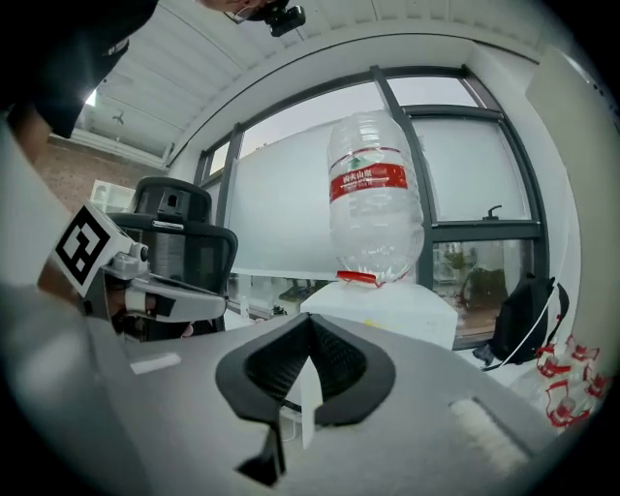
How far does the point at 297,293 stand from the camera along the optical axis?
1.060 meters

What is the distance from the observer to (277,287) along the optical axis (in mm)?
1136

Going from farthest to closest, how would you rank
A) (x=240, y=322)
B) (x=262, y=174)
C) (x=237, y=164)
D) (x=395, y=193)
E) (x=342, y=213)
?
(x=237, y=164)
(x=262, y=174)
(x=240, y=322)
(x=342, y=213)
(x=395, y=193)

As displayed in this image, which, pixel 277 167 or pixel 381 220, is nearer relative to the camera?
pixel 381 220

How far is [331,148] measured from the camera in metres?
0.355

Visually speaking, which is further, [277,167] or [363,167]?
[277,167]

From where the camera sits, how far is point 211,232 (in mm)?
440

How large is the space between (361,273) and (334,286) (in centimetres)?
11.2

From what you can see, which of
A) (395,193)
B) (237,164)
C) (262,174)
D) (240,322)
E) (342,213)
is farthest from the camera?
(237,164)

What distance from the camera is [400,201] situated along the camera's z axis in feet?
0.835

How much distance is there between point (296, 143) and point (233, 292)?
151.6cm

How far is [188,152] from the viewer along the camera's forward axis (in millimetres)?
1686

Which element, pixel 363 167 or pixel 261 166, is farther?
pixel 261 166

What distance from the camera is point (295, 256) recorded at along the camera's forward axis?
101.5cm

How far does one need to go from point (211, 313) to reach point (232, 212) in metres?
1.487

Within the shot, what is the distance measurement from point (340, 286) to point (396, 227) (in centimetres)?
19.5

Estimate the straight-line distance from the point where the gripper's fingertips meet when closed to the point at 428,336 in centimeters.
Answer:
23.0

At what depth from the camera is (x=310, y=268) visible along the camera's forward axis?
967 millimetres

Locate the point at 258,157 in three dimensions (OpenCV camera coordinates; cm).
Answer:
(-52.2, -87.6, 127.1)

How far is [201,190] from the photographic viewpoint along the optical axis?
1.459 feet

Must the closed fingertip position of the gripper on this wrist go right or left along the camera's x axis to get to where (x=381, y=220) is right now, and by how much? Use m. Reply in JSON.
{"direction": "right", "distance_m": 0.141}

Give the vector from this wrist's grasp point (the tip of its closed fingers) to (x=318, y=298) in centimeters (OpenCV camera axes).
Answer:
(2.2, 6.0, 19.8)

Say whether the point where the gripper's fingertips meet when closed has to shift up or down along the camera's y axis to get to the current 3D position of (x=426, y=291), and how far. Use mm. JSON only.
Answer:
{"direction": "down", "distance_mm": 53}

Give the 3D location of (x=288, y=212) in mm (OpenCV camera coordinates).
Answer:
(-169, -248, 1057)

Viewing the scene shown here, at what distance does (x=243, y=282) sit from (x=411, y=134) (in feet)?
5.662

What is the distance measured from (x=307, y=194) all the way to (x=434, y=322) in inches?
38.47

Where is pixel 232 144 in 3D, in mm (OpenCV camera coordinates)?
(-919, -1195, 1404)
